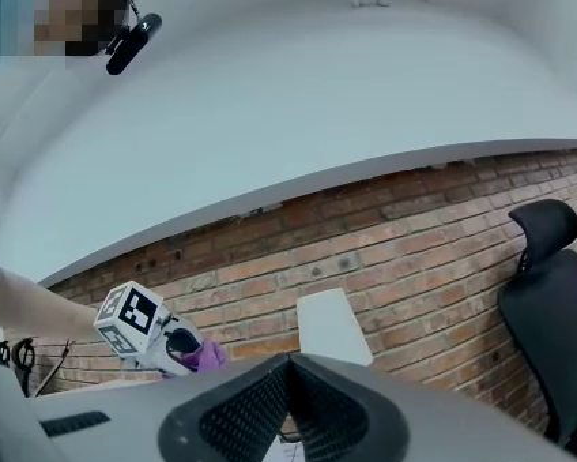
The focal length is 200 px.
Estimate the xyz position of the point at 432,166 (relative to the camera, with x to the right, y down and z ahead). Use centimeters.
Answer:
(50.2, -23.5, 63.6)

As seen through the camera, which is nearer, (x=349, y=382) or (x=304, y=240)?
(x=349, y=382)

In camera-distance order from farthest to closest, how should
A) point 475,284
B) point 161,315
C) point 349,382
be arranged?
point 475,284
point 161,315
point 349,382

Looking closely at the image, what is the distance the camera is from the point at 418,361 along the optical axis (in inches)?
17.37

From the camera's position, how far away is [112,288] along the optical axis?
67.8 centimetres

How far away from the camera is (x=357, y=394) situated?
58 millimetres

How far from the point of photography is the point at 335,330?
38.1 centimetres

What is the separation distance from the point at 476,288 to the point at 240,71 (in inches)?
47.14

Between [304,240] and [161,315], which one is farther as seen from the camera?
[304,240]

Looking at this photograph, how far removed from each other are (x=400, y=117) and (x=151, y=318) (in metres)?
0.788

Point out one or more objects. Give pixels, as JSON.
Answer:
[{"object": "black office chair", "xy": [554, 293]}]

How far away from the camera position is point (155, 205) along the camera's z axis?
0.587 metres

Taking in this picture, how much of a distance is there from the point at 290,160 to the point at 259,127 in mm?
180

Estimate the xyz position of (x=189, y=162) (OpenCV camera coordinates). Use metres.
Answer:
(-0.316, -0.225, 0.622)

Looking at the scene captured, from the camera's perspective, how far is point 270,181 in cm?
54.1

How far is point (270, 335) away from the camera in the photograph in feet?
1.748

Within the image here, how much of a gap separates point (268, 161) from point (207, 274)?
1.302ft

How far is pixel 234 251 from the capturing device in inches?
25.27
